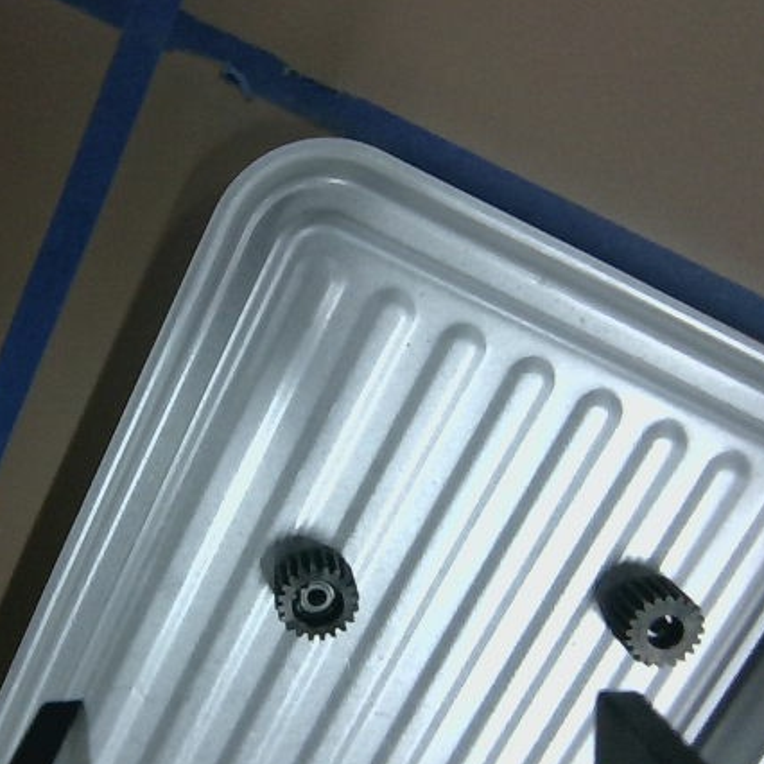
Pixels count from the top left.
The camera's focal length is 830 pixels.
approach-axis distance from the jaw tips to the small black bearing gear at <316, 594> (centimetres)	6.0
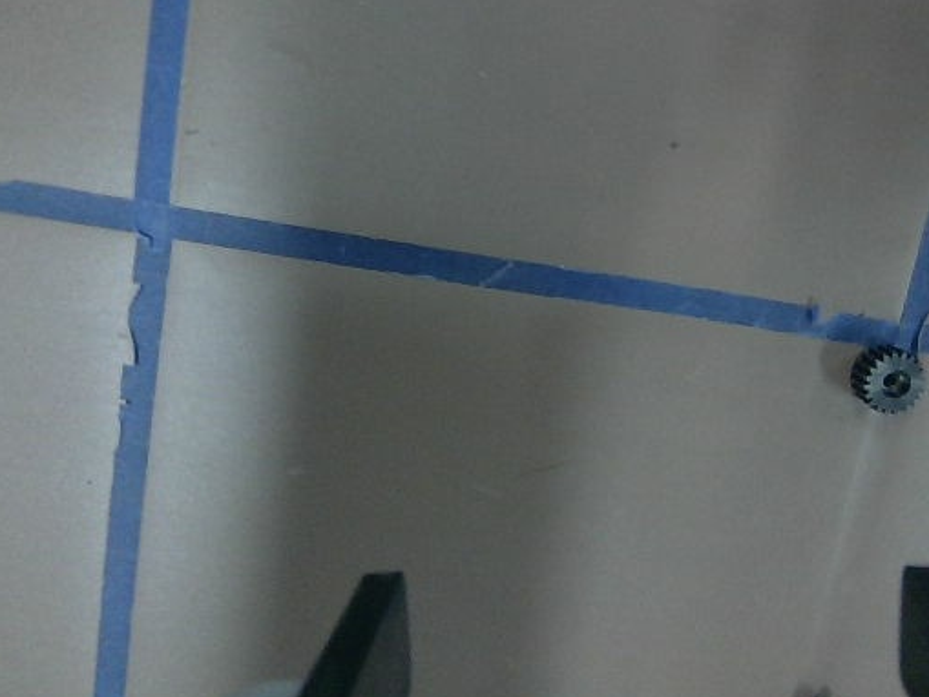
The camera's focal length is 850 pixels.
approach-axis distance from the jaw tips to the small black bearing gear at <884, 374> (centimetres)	12.2
